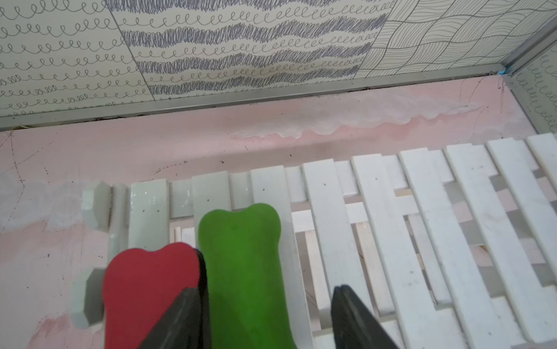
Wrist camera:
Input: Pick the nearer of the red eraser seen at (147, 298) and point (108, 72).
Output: red eraser seen at (147, 298)
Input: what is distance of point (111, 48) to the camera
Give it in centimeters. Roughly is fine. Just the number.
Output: 36
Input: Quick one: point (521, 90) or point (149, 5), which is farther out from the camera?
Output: point (521, 90)
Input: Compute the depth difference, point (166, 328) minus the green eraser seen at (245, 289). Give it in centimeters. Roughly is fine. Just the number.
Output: -3
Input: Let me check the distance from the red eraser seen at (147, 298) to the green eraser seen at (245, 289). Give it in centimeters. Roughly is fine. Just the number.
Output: 4
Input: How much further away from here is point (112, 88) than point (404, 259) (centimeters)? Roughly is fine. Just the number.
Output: 29
